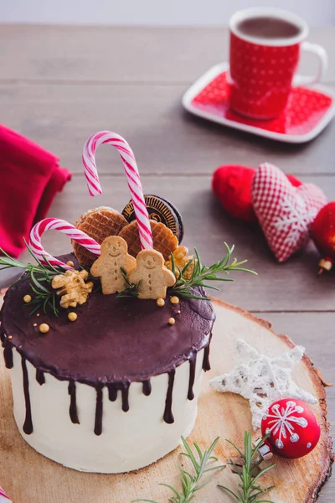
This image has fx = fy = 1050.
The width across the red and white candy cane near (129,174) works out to 1.6 inches.
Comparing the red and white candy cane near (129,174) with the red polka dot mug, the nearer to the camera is the red and white candy cane.
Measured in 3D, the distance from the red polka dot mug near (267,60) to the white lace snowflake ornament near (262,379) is 14.8 inches.
